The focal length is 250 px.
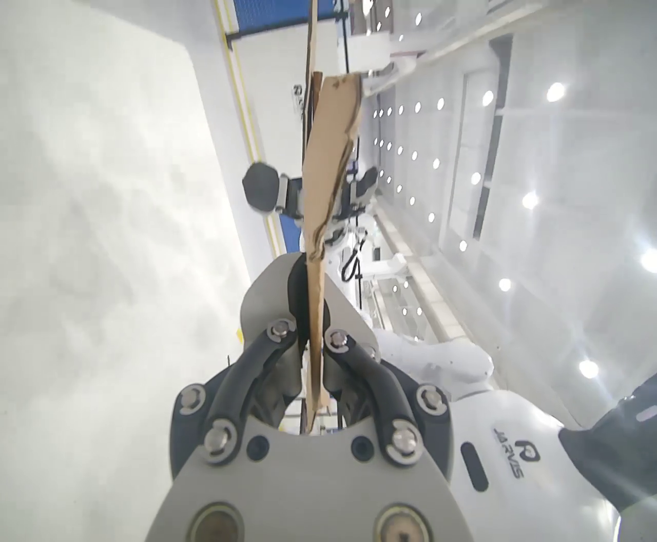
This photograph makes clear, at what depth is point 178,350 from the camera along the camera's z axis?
38.5cm

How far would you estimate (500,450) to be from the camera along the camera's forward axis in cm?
33.9

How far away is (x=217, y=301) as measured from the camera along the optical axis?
1.747 feet

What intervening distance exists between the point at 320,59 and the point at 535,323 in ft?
15.545

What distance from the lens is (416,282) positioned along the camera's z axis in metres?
6.198

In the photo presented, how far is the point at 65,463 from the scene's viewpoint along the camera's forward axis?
194 millimetres

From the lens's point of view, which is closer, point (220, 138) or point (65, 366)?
point (65, 366)

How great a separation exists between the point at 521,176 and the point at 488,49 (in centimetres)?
228.3

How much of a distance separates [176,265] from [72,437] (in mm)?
252

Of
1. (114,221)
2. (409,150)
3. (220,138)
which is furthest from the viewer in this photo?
(409,150)

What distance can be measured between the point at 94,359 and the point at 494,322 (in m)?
5.690

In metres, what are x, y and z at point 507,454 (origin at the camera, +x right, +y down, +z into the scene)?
(0.281, 0.259, 0.330)

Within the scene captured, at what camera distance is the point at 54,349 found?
202mm

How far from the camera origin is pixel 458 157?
4896mm

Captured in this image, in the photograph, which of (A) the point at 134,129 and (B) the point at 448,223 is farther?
(B) the point at 448,223

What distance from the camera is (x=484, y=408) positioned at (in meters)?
0.412

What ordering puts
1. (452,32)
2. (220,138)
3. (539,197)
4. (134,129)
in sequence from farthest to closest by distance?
(452,32), (539,197), (220,138), (134,129)

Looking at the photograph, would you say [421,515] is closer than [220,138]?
Yes

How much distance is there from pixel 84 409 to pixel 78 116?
298 millimetres

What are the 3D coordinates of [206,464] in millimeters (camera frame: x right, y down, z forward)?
(-25, 43, 54)

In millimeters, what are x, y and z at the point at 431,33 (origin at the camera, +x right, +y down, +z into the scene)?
(2137, -4391, 4113)

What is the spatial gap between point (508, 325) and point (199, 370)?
534.9 centimetres

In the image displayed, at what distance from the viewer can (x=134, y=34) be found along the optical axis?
1.021 feet
